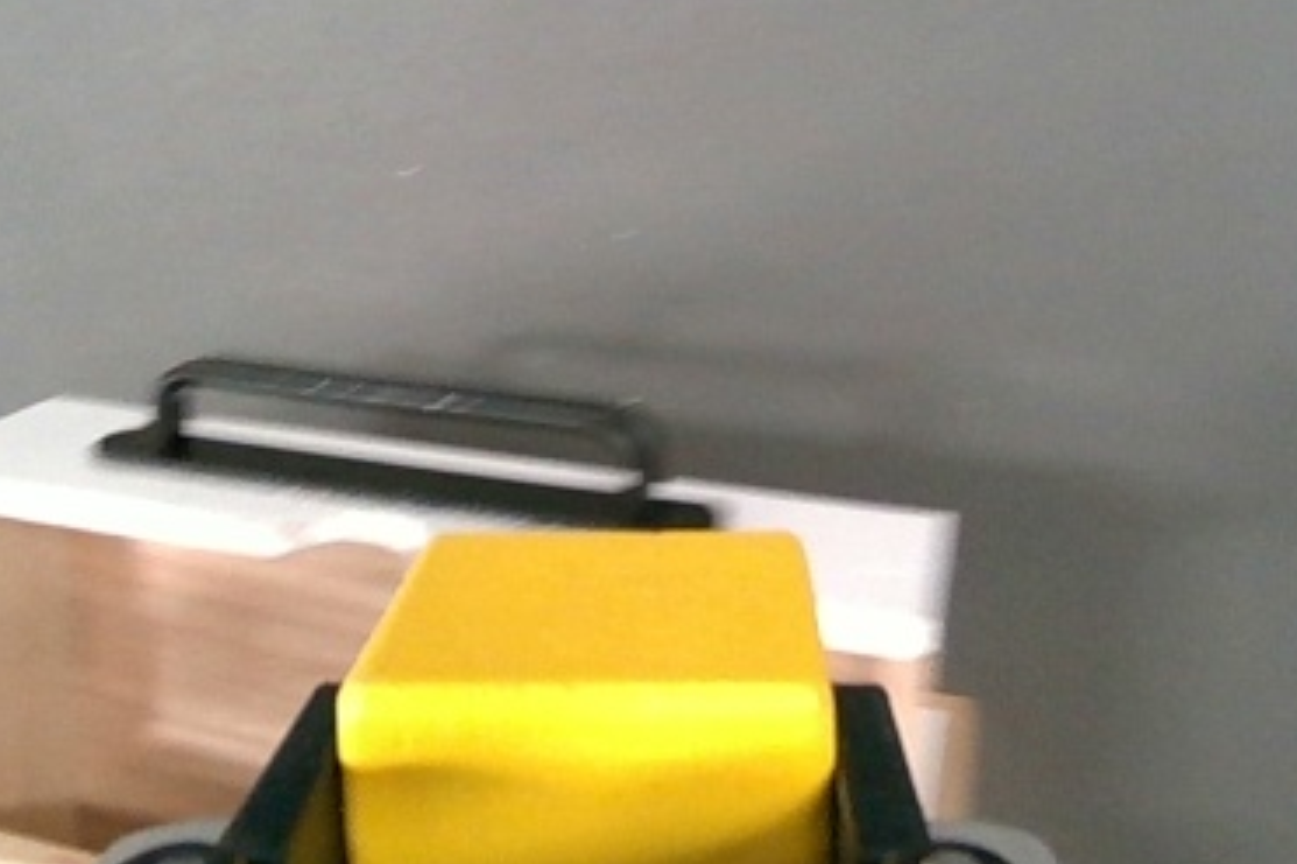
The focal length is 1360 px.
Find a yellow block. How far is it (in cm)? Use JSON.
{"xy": [585, 718], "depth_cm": 12.4}
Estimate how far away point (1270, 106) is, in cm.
46.5
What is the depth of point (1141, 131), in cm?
47.7
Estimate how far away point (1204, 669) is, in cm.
51.6
